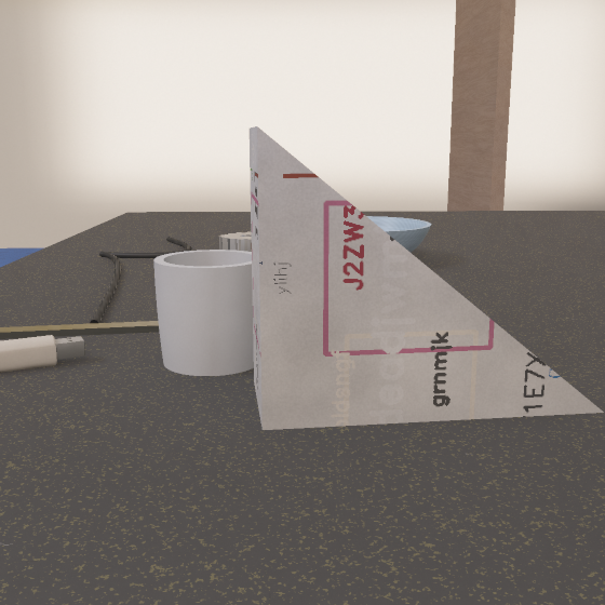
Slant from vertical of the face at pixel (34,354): 1 degree
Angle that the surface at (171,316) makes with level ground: 88 degrees
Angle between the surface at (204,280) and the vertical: 0 degrees
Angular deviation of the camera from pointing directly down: 77 degrees
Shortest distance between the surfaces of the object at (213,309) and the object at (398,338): 1 cm
